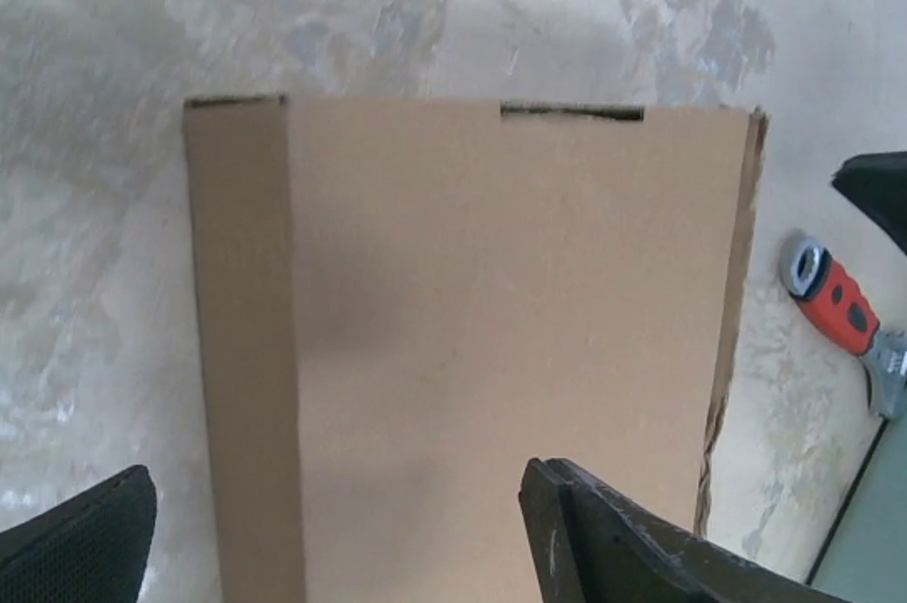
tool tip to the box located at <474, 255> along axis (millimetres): 63
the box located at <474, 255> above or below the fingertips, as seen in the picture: above
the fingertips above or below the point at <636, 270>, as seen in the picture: below
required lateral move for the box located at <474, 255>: right
